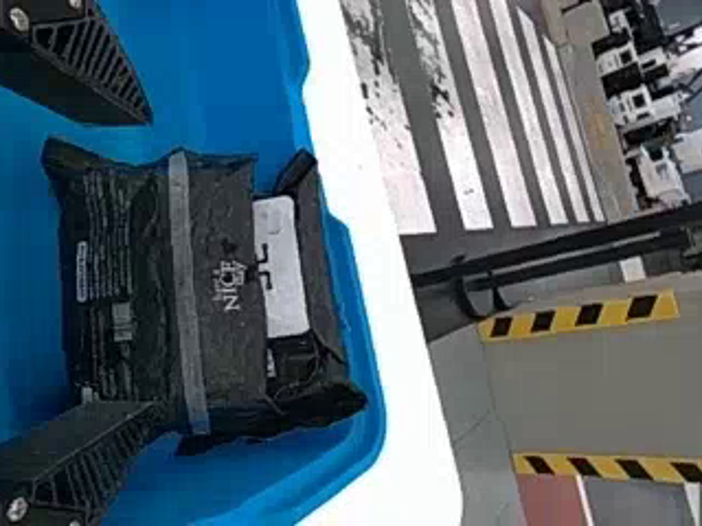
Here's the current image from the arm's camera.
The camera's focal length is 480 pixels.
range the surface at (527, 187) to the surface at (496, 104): 0.65 m.
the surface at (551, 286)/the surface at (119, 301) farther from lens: The surface at (551, 286).
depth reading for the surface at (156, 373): 0.18 m.
